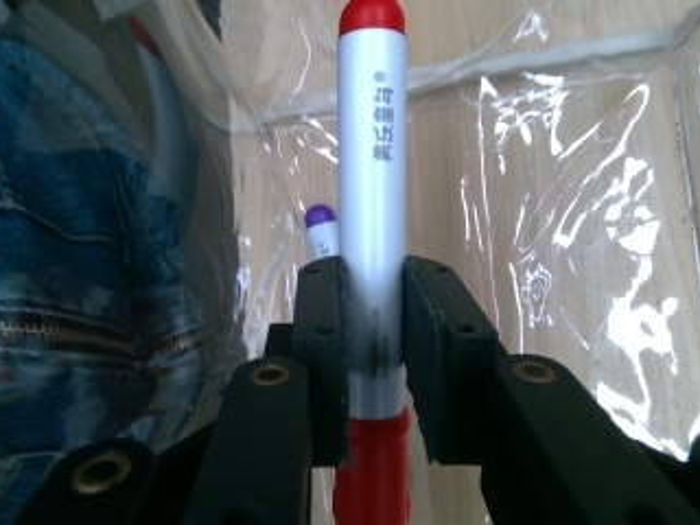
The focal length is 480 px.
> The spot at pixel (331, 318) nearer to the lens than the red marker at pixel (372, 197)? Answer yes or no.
yes
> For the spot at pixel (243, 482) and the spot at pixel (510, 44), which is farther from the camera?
the spot at pixel (510, 44)
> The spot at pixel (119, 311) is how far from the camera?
22.8 centimetres
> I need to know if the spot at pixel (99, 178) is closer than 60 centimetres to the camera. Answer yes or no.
yes
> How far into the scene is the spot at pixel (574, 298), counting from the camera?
22.3 centimetres
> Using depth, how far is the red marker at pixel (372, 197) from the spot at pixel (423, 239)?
12.3 centimetres
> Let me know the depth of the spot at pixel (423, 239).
22.6 centimetres
